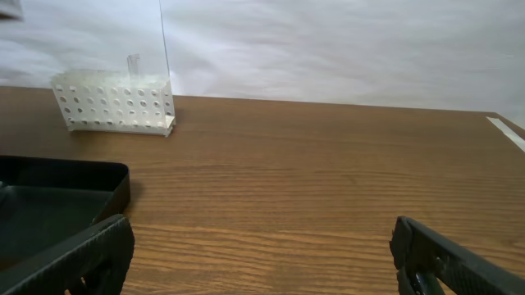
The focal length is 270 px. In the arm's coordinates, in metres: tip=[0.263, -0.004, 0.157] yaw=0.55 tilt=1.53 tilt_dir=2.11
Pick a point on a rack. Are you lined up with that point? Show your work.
Rack: at (115, 103)
Spot straight below the gripper: below the image
Gap right in the image ≈ -0.246 m
Gap up in the image ≈ 0.351 m
Image right, in the arm's axes = (cos(yaw), sin(yaw)) = (cos(0.55), sin(0.55)) = (0.853, 0.523)
Image up, in the arm's axes = (-sin(yaw), cos(yaw)) = (-0.523, 0.853)
Move = gap right * image right + gap up * image up = -0.246 * (0.853, 0.523) + 0.351 * (-0.523, 0.853) = (-0.393, 0.171) m
New position = tip + move = (0.263, -0.004) + (-0.393, 0.171) = (-0.130, 0.167) m
Distance to move = sqrt((-0.393)^2 + 0.171^2) = 0.429 m
Lined up (within 0.02 m)? 0.429 >= 0.02, so no
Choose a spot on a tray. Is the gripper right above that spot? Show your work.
Tray: at (74, 184)
Spot straight below the gripper: below the image
Gap right in the image ≈ -0.241 m
Gap up in the image ≈ 0.203 m
Image right, in the arm's axes = (cos(yaw), sin(yaw)) = (cos(0.55), sin(0.55)) = (0.853, 0.523)
Image up, in the arm's axes = (-sin(yaw), cos(yaw)) = (-0.523, 0.853)
Move = gap right * image right + gap up * image up = -0.241 * (0.853, 0.523) + 0.203 * (-0.523, 0.853) = (-0.312, 0.047) m
New position = tip + move = (0.263, -0.004) + (-0.312, 0.047) = (-0.049, 0.043) m
Distance to move = sqrt((-0.312)^2 + 0.047^2) = 0.316 m
Lined up (within 0.02 m)? 0.316 >= 0.02, so no
